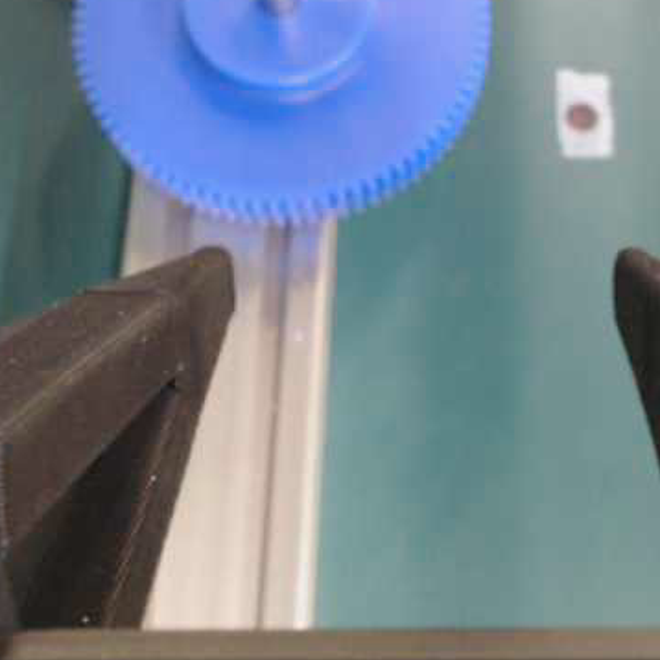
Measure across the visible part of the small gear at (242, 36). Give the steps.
Physical size ≈ 12.1 cm
Edge pixels: (74, 36), (489, 36)
Apparent size = 489 - 74 = 415 px
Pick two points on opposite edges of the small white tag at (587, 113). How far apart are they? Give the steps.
Physical size ≈ 1.9 cm
Edge pixels: (557, 113), (612, 113)
Apparent size = 612 - 557 = 55 px
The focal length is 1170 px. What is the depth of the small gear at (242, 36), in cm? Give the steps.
Distance from the camera = focal length * physical size / apparent size = 1170 * 12.1 / 415 = 34.1 cm
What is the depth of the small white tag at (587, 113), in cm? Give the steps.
Distance from the camera = focal length * physical size / apparent size = 1170 * 1.9 / 55 = 40.4 cm
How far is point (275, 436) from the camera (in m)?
0.345
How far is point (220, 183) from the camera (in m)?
0.328
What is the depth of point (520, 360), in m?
0.363
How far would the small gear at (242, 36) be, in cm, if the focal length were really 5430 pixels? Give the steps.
Distance from the camera = focal length * physical size / apparent size = 5430 * 12.1 / 415 = 158.3 cm
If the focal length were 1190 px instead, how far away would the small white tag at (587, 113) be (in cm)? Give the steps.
Distance from the camera = focal length * physical size / apparent size = 1190 * 1.9 / 55 = 41.1 cm
